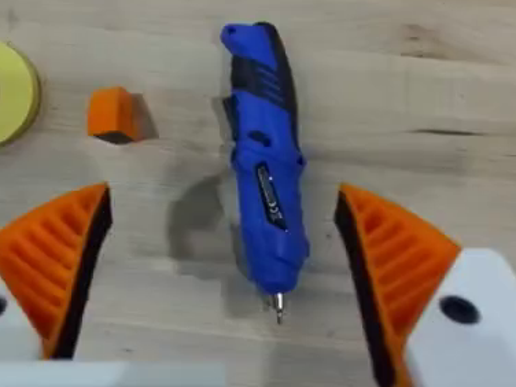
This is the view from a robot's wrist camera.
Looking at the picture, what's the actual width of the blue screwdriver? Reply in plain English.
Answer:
Around 5.2 centimeters, I'd say.
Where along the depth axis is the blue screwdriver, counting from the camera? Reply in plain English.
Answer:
37.0 centimeters or so.
